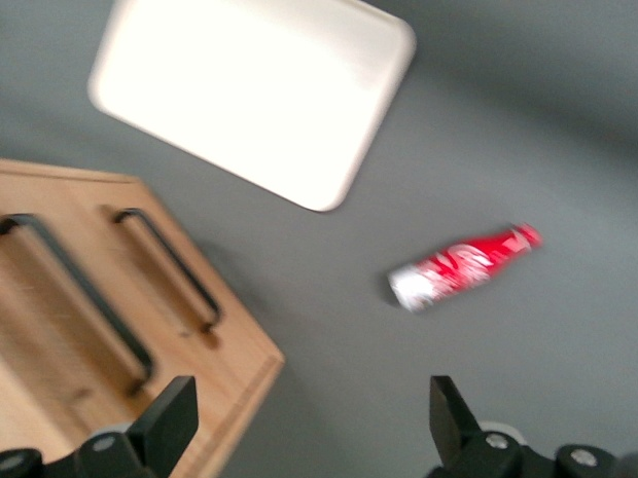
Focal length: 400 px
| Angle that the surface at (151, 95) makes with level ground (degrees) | 1 deg |
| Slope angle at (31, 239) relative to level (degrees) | 31 deg |
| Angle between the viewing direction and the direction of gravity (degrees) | 10 deg |
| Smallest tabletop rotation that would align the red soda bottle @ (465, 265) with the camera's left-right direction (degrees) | 25 deg |
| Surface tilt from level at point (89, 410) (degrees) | 88 deg |
